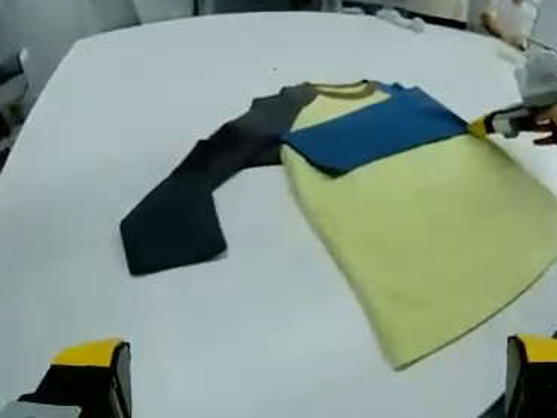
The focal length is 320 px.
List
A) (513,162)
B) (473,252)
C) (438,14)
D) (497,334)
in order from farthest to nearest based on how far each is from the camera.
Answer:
(438,14) → (513,162) → (473,252) → (497,334)

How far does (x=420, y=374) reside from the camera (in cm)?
19.1

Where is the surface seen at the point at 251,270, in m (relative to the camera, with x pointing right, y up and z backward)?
(-0.022, -0.050, -0.254)

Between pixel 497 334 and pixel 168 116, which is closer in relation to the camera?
pixel 497 334

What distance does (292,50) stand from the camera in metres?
0.660

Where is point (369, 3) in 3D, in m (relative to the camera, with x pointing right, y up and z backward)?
(0.719, 1.756, -2.245)

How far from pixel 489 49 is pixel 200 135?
142.9 cm

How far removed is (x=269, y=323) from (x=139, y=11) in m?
2.673

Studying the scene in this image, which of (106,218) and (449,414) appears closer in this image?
(449,414)

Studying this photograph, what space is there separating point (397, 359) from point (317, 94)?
410 mm

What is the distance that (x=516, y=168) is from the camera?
0.385 metres

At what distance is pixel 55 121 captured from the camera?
1.377 feet

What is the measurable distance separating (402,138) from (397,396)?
1.084 feet

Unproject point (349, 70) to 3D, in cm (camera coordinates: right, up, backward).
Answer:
(13.7, 28.0, -59.0)

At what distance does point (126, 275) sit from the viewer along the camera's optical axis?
24.3cm

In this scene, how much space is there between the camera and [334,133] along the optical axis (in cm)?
39.8

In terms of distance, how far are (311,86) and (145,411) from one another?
497 mm

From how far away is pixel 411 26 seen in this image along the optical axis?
1.028 meters

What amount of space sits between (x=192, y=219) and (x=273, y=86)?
31.4 centimetres

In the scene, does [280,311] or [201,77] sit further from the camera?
[201,77]

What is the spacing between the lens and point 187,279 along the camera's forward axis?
0.804ft

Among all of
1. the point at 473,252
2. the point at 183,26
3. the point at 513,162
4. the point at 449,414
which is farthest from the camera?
the point at 183,26

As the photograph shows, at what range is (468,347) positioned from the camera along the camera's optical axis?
0.202 m
